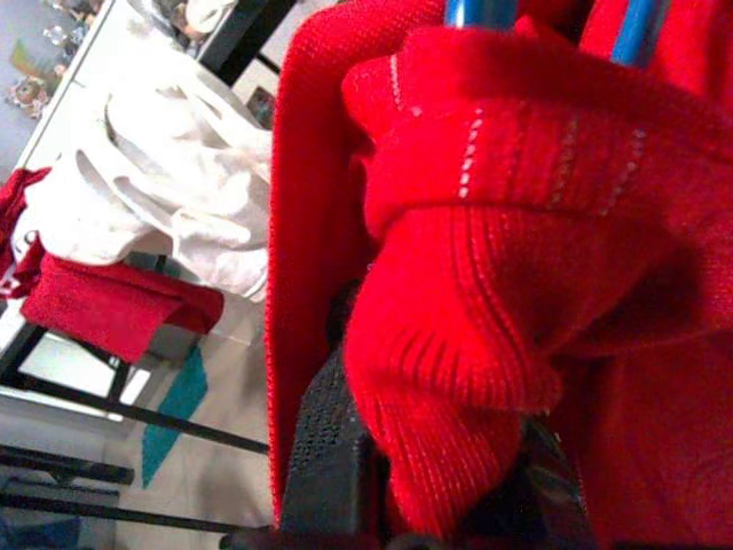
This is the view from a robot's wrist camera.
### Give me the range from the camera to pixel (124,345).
573 mm

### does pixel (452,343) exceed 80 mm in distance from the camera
No

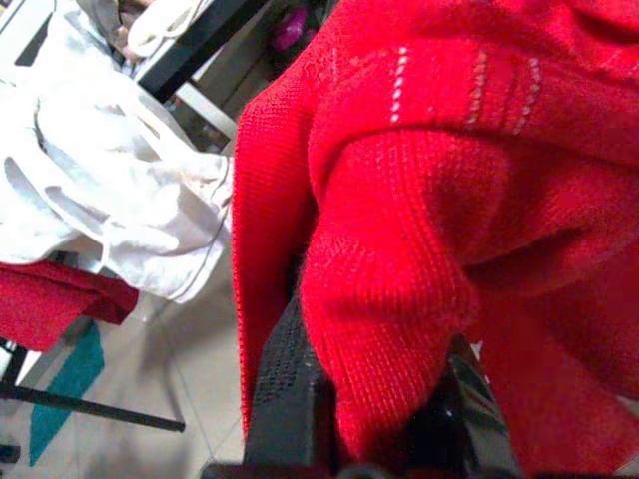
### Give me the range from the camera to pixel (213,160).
327 mm

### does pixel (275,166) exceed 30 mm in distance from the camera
Yes

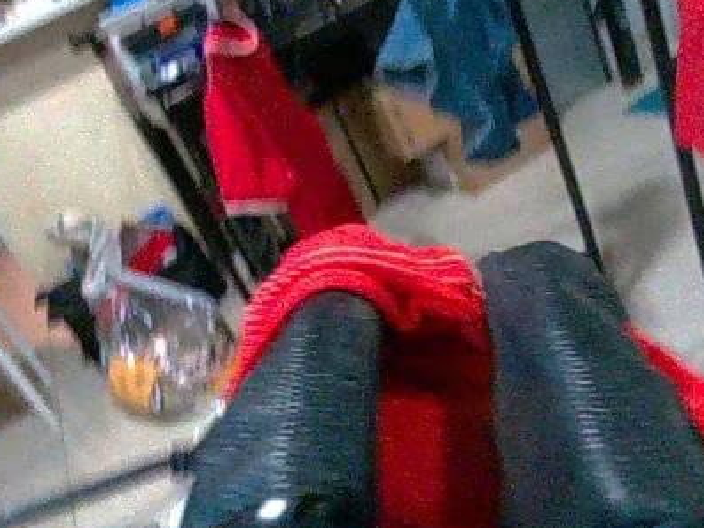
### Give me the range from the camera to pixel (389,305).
82 mm

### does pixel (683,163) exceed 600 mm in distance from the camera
Yes

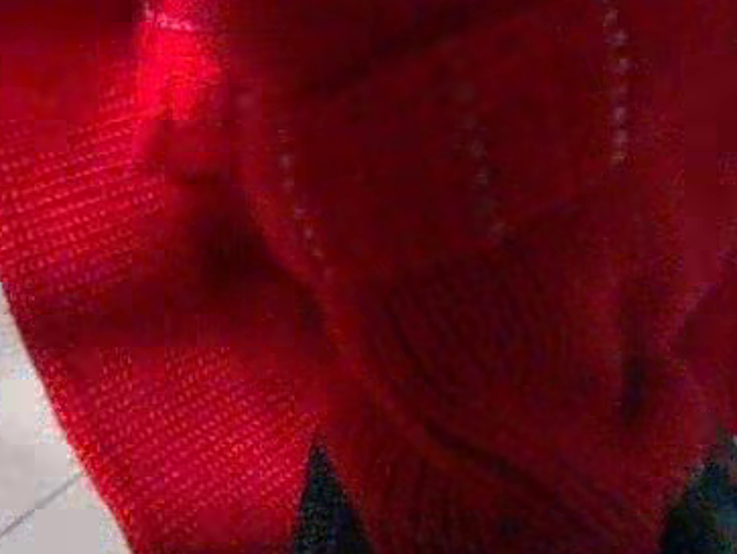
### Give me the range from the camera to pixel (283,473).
97 mm

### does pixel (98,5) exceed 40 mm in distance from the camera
Yes

